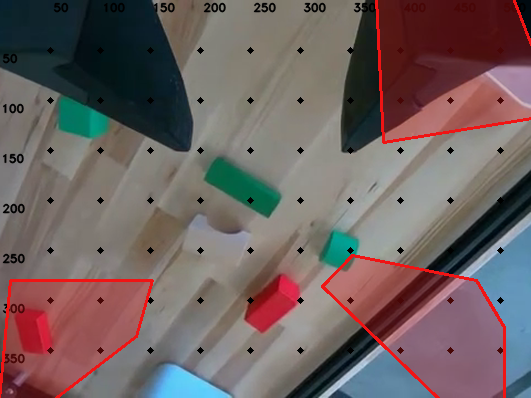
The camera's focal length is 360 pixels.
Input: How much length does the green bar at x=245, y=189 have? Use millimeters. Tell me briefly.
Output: Roughly 77 millimeters.
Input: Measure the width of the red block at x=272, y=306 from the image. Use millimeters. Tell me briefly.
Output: Best guess: 37 millimeters.
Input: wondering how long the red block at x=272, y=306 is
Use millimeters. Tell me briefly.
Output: My estimate is 69 millimeters.
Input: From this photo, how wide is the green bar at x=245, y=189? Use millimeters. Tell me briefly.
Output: I'd say 30 millimeters.
